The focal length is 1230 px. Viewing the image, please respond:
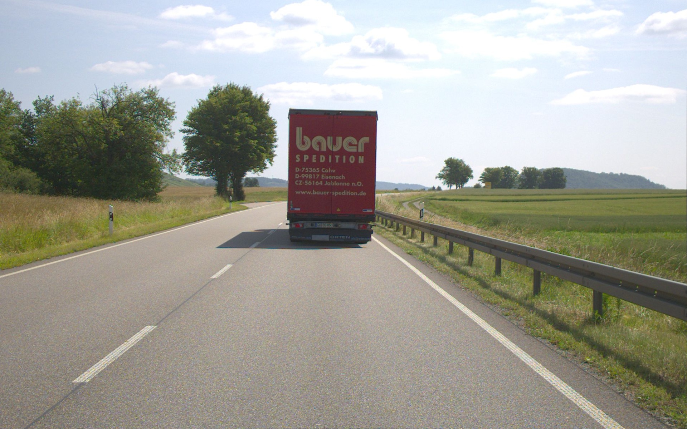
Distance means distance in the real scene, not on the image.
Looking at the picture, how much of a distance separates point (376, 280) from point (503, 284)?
2.24 meters

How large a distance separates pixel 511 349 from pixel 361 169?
22567 mm

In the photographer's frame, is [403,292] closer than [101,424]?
No

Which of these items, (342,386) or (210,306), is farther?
(210,306)

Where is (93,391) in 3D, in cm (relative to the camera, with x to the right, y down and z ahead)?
(-188, 137, 931)

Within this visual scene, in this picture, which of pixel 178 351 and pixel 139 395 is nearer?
pixel 139 395

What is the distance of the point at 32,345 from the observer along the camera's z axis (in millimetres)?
12004

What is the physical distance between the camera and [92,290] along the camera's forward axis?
1846 cm

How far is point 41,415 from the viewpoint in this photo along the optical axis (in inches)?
329

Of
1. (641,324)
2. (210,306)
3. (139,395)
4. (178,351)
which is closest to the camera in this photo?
(139,395)

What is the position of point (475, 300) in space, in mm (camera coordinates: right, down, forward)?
(1942, 1305, 17738)

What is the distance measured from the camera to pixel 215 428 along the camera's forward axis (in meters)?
8.01

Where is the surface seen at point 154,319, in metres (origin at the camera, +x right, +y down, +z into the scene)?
(-2.20, 1.28, 14.48)

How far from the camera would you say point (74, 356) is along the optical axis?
11392 millimetres

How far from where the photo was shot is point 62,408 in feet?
28.3

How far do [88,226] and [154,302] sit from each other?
974 inches

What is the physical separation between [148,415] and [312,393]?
5.15 ft

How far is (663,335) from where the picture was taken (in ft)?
44.9

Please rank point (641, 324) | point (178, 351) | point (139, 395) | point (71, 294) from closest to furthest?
point (139, 395), point (178, 351), point (641, 324), point (71, 294)

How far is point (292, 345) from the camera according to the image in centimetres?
1228

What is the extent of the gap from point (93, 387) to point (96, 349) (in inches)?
92.8

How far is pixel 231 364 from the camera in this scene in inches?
433

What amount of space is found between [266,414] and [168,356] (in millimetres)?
3211
